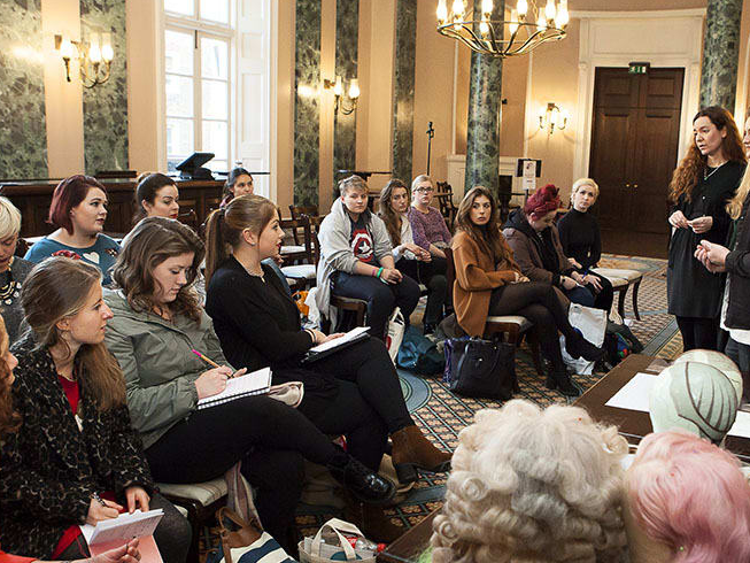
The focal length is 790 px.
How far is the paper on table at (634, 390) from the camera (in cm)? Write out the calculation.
Endpoints: (605, 403), (649, 411)
Physical size ~ 14.9 cm
Size in the image = sqrt((649 - 605)**2 + (411 - 403)**2) = 45 px
Distance = focal length * physical size / size in the image = 790 * 14.9 / 45 = 261.6 cm
